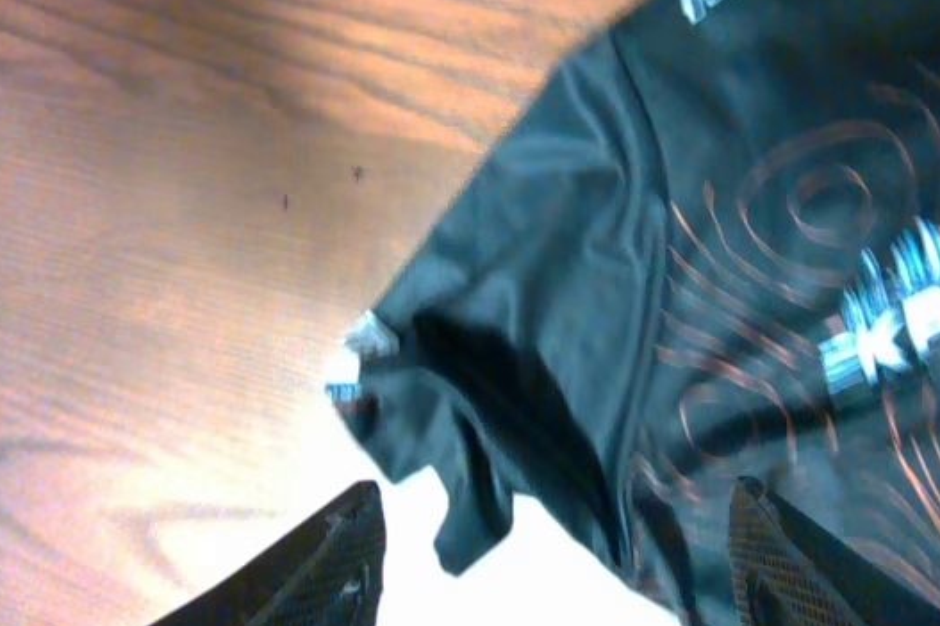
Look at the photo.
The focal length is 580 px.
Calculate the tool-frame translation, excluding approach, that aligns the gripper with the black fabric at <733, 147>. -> right: 2.6 inches and up: 1.5 inches
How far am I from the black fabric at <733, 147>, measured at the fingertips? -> ~6.6 inches
